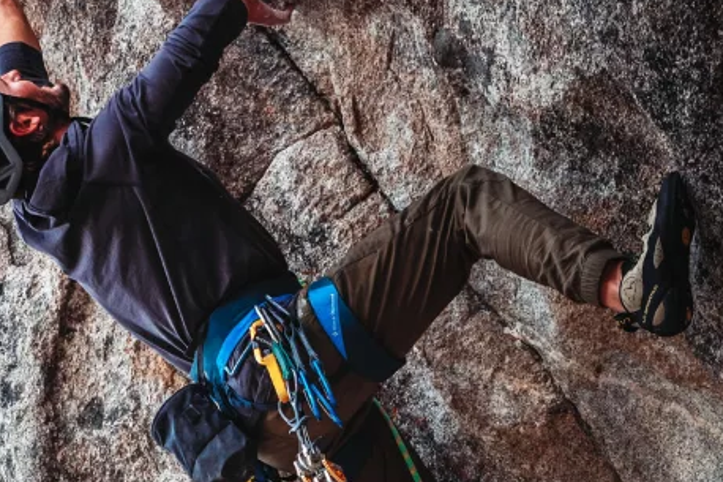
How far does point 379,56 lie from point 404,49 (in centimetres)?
19

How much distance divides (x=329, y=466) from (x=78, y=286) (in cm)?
231

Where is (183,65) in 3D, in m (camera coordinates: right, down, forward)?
(-0.64, -0.64, 4.01)

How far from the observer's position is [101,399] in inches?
228

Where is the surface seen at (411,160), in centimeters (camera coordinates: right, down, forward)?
(23, -38, 516)

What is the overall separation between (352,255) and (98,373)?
2.25 metres

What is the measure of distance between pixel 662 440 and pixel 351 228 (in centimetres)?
174

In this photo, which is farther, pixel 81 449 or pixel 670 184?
pixel 81 449

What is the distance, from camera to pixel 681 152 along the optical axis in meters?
3.94

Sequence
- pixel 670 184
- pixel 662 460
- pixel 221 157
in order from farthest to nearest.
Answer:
pixel 221 157 → pixel 662 460 → pixel 670 184

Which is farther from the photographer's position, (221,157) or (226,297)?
(221,157)

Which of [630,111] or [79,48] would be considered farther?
[79,48]

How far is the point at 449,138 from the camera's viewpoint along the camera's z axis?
16.3 feet

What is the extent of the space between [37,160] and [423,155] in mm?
1748

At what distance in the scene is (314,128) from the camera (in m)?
5.45

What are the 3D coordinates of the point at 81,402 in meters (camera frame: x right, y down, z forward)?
(-1.49, 0.85, 5.82)

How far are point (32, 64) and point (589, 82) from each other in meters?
2.63

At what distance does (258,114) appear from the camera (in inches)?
217

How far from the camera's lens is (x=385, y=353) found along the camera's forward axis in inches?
164

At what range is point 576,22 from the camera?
4038 millimetres

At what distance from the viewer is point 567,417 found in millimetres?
4957

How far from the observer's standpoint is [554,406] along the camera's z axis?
4.95 meters

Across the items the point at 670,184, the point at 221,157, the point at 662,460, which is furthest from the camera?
the point at 221,157
